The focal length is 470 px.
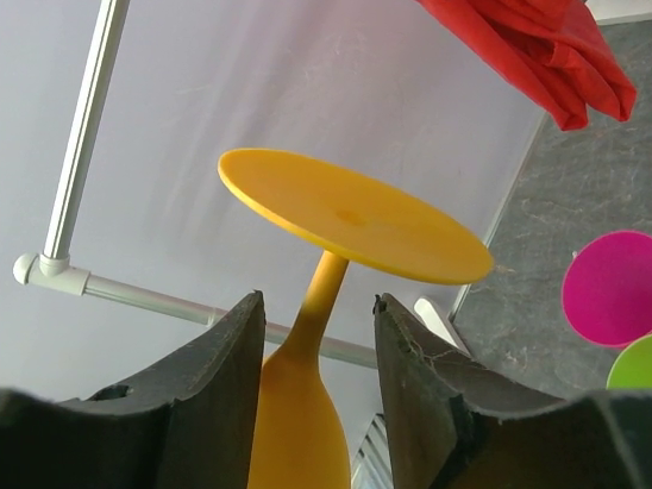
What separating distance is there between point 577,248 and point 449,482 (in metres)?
0.563

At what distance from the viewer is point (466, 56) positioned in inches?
27.16

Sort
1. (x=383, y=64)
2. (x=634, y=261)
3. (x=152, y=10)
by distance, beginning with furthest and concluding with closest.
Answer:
(x=383, y=64), (x=152, y=10), (x=634, y=261)

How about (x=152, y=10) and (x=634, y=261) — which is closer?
(x=634, y=261)

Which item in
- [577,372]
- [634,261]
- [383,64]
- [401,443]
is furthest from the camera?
[383,64]

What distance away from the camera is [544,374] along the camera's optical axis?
53.6 centimetres

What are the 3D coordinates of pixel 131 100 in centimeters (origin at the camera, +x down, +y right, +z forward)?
(-17.9, -24.3, 58.0)

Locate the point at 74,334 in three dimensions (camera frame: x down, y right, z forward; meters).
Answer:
(0.124, -0.344, 0.627)

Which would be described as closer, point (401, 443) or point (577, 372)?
point (401, 443)

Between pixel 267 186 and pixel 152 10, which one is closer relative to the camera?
pixel 267 186

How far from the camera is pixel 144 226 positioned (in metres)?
0.624

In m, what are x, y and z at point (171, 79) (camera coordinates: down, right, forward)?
(-0.208, -0.194, 0.588)

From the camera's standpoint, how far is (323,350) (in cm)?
53.3

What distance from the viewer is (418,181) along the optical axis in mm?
721

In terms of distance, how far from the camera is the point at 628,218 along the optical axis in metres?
0.504

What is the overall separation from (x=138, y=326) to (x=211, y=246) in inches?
5.97

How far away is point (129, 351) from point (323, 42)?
506mm

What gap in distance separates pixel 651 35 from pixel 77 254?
29.96 inches

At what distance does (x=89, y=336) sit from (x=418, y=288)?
1.643 ft

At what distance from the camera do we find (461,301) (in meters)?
0.712

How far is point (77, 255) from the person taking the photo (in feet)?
1.998

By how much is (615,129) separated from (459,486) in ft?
2.021

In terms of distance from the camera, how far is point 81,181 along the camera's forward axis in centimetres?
40.9
